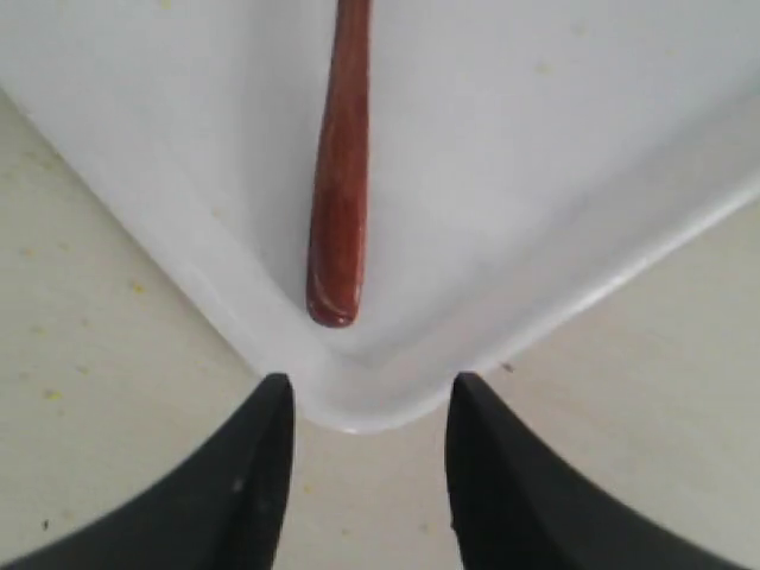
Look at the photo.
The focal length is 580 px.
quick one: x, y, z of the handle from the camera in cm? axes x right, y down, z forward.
(-1.0, -1.4, 15.6)
